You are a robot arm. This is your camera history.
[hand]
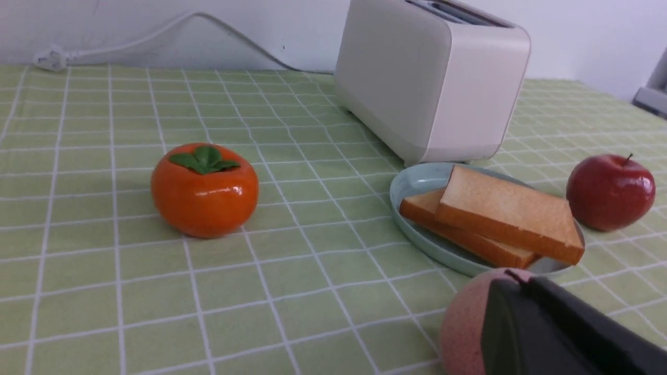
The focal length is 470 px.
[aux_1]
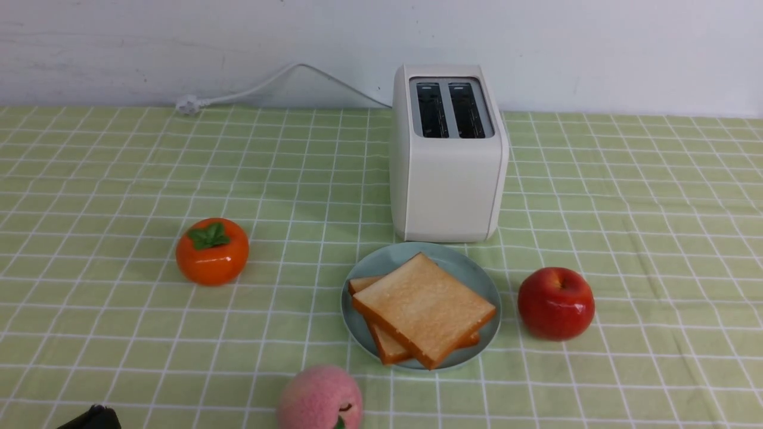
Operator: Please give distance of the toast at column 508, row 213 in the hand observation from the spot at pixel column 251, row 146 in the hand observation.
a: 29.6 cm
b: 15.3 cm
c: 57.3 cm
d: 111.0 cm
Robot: a
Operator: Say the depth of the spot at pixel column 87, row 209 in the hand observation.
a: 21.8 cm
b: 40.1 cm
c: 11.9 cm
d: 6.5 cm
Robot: b
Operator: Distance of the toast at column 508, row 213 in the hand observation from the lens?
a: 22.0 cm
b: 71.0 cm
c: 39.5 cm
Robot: c
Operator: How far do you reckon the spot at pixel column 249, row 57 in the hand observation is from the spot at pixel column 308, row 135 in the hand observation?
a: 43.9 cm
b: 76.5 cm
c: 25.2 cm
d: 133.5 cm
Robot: c
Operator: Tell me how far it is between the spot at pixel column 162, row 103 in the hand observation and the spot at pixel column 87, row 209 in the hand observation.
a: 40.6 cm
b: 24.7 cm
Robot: b
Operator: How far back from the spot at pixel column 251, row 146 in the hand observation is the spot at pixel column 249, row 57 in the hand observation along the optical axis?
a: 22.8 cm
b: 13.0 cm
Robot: a
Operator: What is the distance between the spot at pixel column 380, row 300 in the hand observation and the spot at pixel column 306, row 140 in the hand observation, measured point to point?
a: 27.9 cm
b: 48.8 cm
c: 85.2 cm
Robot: a
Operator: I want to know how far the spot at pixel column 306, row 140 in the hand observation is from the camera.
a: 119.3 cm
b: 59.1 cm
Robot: b
